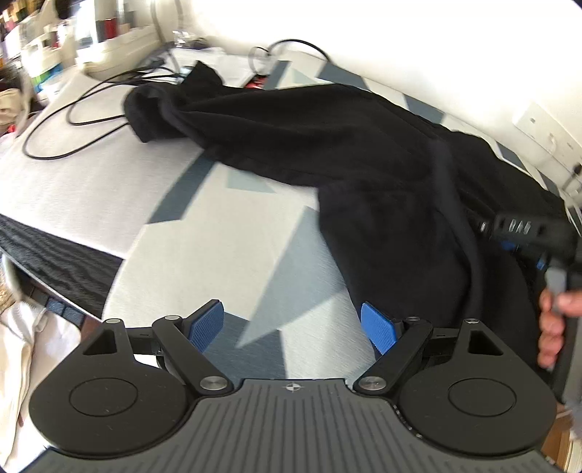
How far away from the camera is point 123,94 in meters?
0.35

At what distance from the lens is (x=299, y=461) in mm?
37

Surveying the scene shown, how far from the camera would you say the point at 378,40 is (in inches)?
16.43

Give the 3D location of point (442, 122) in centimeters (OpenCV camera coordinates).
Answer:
(31.1, -24.5, 46.0)

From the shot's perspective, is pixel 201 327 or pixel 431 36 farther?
pixel 431 36

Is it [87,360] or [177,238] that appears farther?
[177,238]

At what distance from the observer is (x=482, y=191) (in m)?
0.34

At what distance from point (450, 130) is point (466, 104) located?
0.12m

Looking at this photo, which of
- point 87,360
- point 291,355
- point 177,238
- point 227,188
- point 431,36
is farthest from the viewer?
point 431,36

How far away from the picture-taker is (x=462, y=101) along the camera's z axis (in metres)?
0.45

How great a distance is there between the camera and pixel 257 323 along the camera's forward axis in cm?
20.4

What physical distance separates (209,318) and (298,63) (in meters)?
0.53

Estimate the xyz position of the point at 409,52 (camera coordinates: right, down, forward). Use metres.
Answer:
(0.239, -0.382, 0.416)

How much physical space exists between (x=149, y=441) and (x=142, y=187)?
0.863 ft

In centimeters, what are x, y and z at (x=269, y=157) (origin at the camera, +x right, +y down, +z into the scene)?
(-2.6, -9.3, 29.4)

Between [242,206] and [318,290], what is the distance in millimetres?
112

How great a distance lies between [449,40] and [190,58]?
51.8cm

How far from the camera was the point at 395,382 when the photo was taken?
61mm

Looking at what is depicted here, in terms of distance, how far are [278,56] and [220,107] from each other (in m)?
0.31

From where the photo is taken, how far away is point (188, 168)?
0.28m

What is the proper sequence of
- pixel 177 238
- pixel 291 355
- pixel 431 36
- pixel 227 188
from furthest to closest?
1. pixel 431 36
2. pixel 227 188
3. pixel 177 238
4. pixel 291 355

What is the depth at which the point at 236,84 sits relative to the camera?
426 millimetres

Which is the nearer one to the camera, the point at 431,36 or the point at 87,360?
the point at 87,360
